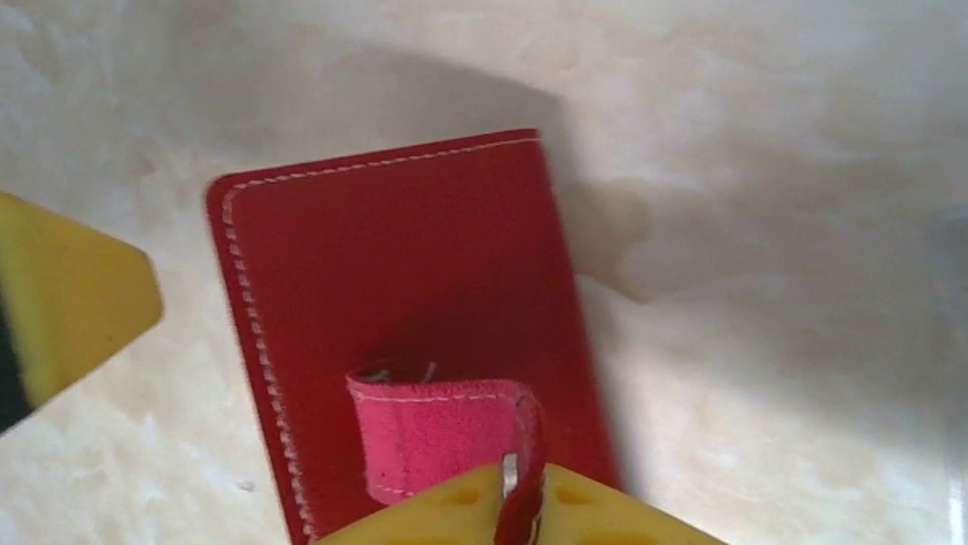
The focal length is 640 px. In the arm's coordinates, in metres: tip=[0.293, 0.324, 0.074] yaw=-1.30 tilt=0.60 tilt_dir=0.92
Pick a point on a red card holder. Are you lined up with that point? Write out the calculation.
Red card holder: pixel (421, 253)
Going straight down, the gripper lands at: (618, 410)
Offset right in the picture ≈ -0.032 m
Offset up in the picture ≈ 0.037 m
Picture right, in the arm's axes = (cos(yaw), sin(yaw)) = (cos(-1.30), sin(-1.30)) = (0.267, -0.964)
Picture up, in the arm's axes = (-sin(yaw), cos(yaw)) = (0.964, 0.267)
Move = offset right × picture right + offset up × picture up = -0.032 × (0.267, -0.964) + 0.037 × (0.964, 0.267) = (0.027, 0.041) m
Target = tip + move = (0.293, 0.324) + (0.027, 0.041) = (0.320, 0.365) m
Distance to move = √(0.027² + 0.041²) = 0.049 m
Lined up (within 0.02 m)? 0.049 ≥ 0.02, so no
